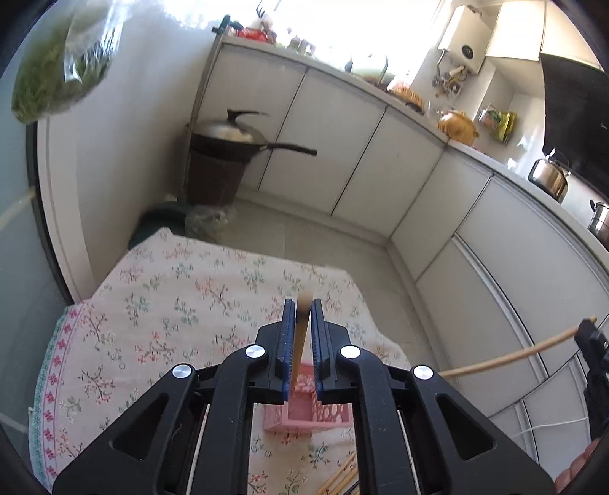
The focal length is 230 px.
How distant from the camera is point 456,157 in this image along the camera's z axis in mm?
934

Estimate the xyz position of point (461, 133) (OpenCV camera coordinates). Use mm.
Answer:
(809, -593, 898)

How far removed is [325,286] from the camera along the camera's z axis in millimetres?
495

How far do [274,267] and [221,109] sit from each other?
84.1cm

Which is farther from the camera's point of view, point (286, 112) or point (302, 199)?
point (302, 199)

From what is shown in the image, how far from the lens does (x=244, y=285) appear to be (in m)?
0.41

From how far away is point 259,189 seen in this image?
1152 mm

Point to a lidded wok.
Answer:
[232,139]

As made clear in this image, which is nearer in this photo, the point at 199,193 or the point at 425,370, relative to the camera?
the point at 425,370

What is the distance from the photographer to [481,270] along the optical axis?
0.70 meters

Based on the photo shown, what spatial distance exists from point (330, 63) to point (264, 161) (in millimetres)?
918

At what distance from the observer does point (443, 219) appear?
3.186 feet

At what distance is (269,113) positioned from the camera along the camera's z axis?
91.4 centimetres

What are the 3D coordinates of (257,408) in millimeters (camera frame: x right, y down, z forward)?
(-62, 213, 256)

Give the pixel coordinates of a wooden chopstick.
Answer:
(300, 338)

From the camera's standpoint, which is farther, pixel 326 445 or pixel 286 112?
pixel 286 112

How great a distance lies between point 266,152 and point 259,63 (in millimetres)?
434

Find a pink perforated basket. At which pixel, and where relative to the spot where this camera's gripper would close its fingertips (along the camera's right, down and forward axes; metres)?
(306,413), offset (0.003, 0.194, 0.137)

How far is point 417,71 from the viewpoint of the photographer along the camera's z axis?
3.850ft

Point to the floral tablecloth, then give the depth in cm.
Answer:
(183, 304), 32.6 cm

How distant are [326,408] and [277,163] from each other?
1.04m
